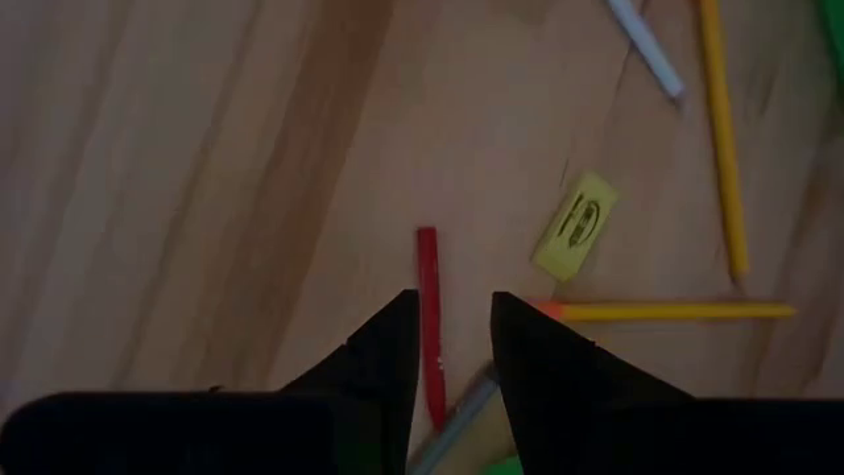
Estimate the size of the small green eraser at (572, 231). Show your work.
Actual span ≈ 5.0 cm
Edges: (550, 272), (602, 179)
Span in the image = √((602 − 550)² + (272 − 179)²) = 107 px
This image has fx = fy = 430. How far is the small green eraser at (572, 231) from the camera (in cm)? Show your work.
Depth = focal length × actual span / span in the image = 430 × 5.0 / 107 = 20.1 cm
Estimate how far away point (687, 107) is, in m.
0.216
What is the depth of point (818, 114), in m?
0.240
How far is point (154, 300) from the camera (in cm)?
15.6
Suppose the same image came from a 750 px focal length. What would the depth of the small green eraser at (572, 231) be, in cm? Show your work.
Depth = focal length × actual span / span in the image = 750 × 5.0 / 107 = 35.0 cm
